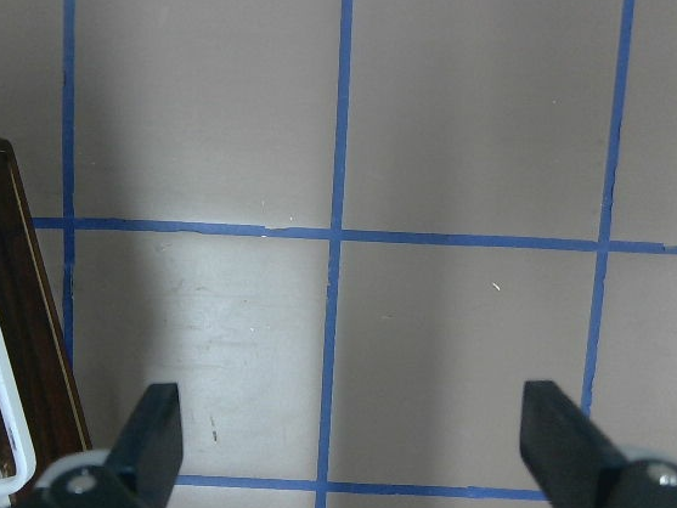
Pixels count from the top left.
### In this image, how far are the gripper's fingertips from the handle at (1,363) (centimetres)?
About 27.8 cm

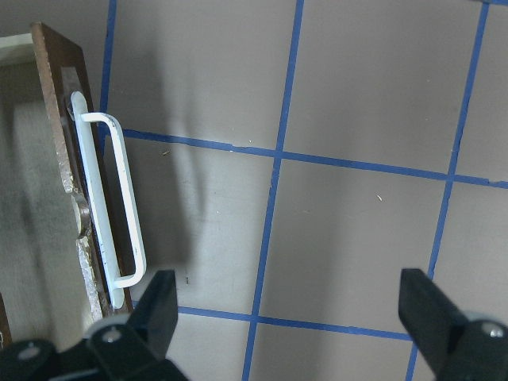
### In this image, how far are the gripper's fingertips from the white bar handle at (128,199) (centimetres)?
About 24.1 cm

